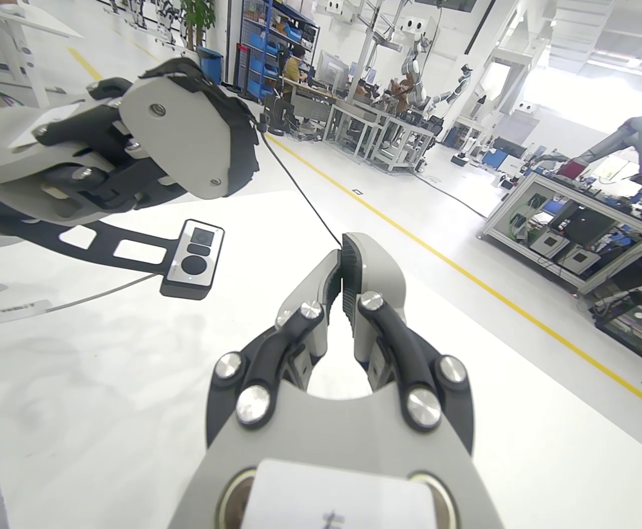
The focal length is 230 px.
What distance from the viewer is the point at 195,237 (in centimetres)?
20.4

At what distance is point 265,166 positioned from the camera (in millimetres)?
2509

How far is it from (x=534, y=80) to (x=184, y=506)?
7401 mm

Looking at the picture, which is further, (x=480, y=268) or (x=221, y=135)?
(x=480, y=268)

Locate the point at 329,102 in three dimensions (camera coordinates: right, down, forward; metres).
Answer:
(-0.183, -2.527, 3.871)

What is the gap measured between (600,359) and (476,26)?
6.024m

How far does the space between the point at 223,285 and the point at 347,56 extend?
572.8 cm

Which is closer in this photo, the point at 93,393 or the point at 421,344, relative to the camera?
the point at 421,344

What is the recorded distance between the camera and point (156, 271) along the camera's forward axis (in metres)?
0.186

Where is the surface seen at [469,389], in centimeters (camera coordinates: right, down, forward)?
(3.7, 4.0, 6.3)

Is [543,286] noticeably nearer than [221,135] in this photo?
No

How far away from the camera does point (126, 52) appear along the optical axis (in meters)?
3.640

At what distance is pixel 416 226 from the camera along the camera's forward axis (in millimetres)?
2580

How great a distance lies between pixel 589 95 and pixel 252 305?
709.4 centimetres

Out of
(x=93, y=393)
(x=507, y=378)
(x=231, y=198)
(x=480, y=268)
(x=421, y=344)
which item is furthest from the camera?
(x=480, y=268)

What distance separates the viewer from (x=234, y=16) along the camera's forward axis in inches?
154.18

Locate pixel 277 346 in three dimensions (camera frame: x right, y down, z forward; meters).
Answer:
(-0.020, 0.031, 0.070)

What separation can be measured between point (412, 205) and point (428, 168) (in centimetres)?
244.3

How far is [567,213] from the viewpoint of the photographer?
2630mm

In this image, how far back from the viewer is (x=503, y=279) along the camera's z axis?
7.589 feet

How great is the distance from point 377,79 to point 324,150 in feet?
6.689

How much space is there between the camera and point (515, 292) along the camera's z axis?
85.87 inches

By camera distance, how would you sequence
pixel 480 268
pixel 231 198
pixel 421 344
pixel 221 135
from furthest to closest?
pixel 480 268, pixel 231 198, pixel 221 135, pixel 421 344
